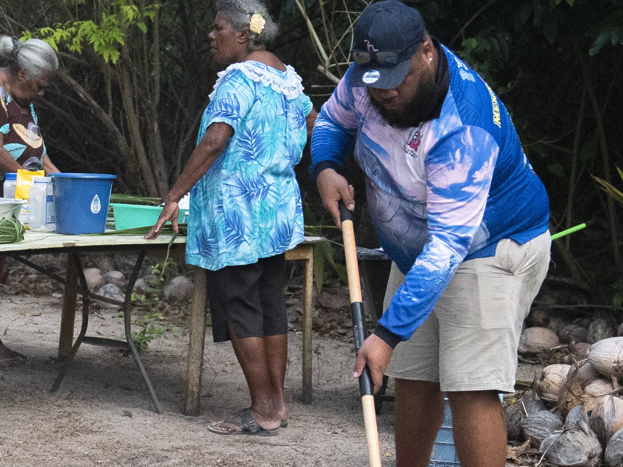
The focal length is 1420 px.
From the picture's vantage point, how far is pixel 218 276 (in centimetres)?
595

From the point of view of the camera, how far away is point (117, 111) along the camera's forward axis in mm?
10094

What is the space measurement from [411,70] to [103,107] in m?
6.64

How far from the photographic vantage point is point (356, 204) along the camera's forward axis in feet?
32.7

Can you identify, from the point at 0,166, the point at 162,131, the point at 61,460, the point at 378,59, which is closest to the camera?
the point at 378,59

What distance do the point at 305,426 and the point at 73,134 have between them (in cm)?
515

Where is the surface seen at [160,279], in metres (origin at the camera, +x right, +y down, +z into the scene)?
(-1.00, 0.30, 9.37)

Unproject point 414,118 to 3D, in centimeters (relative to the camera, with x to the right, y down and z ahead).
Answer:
(27, -30, 383)

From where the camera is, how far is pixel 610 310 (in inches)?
339

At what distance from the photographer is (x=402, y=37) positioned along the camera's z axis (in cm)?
371

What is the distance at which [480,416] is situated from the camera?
160 inches

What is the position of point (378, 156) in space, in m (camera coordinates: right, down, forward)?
(0.18, -0.21, 4.02)

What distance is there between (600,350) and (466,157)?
2326 millimetres

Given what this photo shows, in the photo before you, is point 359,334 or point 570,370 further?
point 570,370

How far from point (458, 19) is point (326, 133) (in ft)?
13.5

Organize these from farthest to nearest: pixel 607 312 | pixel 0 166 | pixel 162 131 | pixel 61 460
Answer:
pixel 162 131 > pixel 607 312 > pixel 0 166 > pixel 61 460

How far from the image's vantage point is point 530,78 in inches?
355

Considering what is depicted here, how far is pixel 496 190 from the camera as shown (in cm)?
405

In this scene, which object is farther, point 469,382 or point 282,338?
point 282,338

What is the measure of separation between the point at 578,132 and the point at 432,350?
15.4 ft

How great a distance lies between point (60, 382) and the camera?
21.6 ft

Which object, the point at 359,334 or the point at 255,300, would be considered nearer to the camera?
the point at 359,334

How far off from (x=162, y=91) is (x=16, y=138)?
11.3ft
